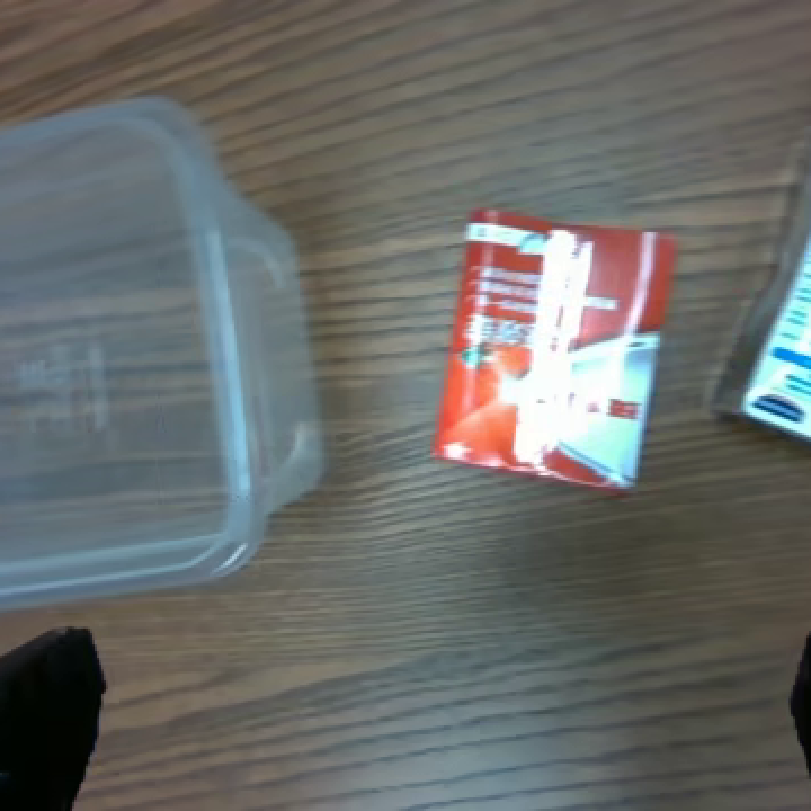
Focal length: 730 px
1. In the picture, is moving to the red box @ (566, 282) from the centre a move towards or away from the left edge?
away from
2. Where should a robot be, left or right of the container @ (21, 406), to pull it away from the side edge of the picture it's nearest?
right
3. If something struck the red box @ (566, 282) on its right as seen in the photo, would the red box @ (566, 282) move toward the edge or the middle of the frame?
the middle
